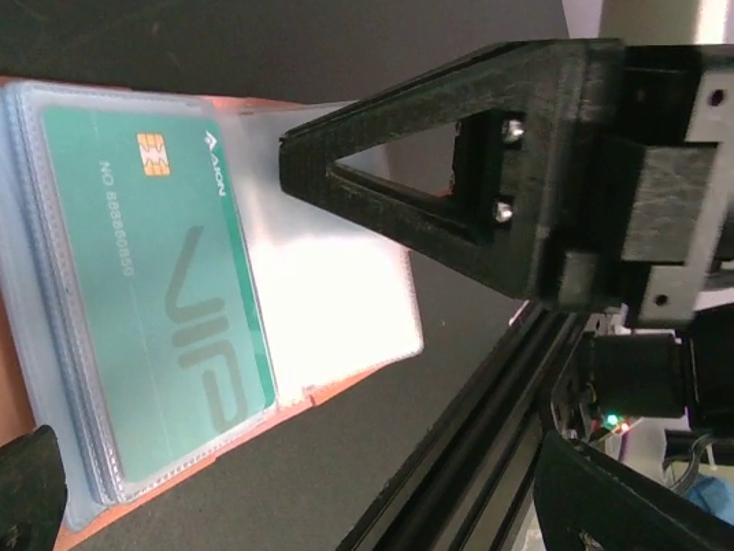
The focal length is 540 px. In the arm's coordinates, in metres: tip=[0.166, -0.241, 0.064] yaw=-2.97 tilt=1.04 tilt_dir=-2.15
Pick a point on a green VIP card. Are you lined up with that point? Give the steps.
Green VIP card: at (141, 178)
Spot straight below the gripper: (154, 450)
Offset right in the picture: about -0.010 m
Offset up in the picture: about 0.065 m
Picture right, in the arm's axes = (cos(yaw), sin(yaw)) = (cos(-2.97), sin(-2.97)) = (-0.985, -0.171)
Picture up, in the arm's axes = (-sin(yaw), cos(yaw)) = (0.171, -0.985)
Move = offset right * picture right + offset up * picture up = -0.010 * (-0.985, -0.171) + 0.065 * (0.171, -0.985) = (0.021, -0.062) m
Goal = tip + move = (0.166, -0.241) + (0.021, -0.062) = (0.187, -0.303) m
Length of the move = sqrt(0.021^2 + (-0.062)^2) = 0.065 m
Lined up (within 0.02 m)? 0.065 >= 0.02, so no
